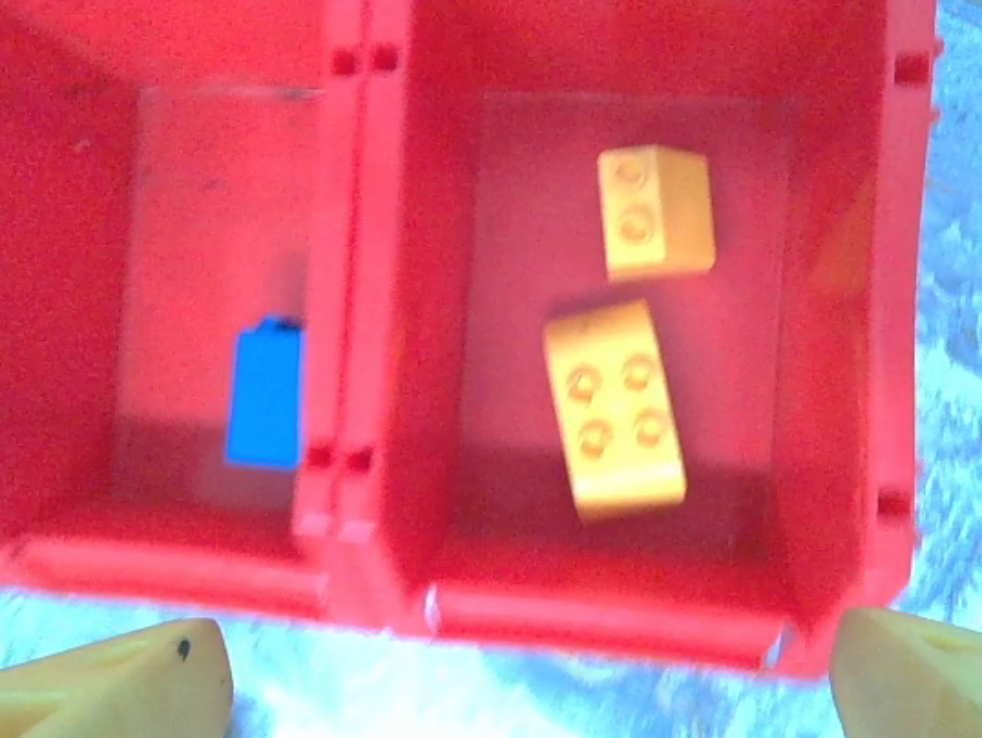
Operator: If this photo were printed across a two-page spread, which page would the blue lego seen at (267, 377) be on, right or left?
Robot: left
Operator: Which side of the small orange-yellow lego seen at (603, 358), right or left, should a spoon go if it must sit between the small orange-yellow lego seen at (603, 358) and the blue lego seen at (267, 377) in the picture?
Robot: left
